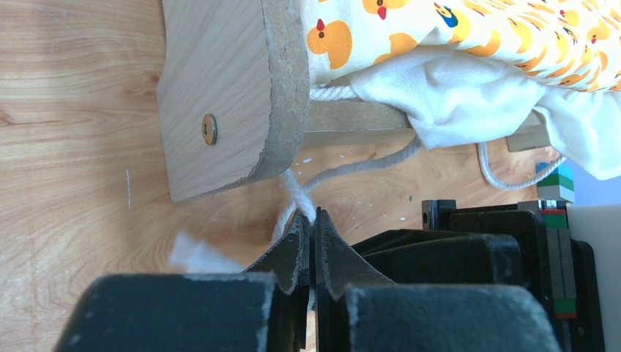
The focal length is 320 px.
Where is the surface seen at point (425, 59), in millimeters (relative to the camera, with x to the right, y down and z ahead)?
(50, -54, 143)

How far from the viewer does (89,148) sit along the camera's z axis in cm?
18.0

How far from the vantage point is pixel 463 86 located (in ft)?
0.534

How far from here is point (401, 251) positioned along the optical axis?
0.392 feet

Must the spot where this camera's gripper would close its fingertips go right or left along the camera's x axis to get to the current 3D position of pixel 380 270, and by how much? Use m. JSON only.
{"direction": "right", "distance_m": 0.028}

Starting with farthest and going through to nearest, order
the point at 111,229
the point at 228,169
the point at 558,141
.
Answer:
1. the point at 558,141
2. the point at 111,229
3. the point at 228,169

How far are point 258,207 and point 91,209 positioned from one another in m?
0.102

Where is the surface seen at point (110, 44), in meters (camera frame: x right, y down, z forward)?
(-0.126, -0.083, 0.193)

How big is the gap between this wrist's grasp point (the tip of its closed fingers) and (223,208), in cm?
9.5

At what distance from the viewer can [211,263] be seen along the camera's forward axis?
8.30 inches

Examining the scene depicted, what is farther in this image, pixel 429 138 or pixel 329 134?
pixel 429 138

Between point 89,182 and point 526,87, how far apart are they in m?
0.262

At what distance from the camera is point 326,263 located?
8.5 centimetres

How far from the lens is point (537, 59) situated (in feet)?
0.521

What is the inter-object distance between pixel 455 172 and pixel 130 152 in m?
0.347

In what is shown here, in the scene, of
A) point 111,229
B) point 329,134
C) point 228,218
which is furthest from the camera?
point 228,218

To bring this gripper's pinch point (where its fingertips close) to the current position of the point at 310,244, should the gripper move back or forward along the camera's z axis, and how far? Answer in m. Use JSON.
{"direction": "back", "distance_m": 0.033}

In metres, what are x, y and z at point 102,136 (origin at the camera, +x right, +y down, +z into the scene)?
(-0.126, -0.025, 0.184)

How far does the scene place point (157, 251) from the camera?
7.62 inches

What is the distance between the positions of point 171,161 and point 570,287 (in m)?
0.192

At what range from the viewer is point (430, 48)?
138 millimetres

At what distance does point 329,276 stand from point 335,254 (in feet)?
0.057

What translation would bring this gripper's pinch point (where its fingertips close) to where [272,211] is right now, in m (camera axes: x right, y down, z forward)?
(-0.032, 0.007, 0.092)

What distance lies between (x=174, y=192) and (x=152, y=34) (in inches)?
4.20

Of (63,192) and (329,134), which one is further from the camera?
(63,192)

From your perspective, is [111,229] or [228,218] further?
[228,218]

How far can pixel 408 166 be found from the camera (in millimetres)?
341
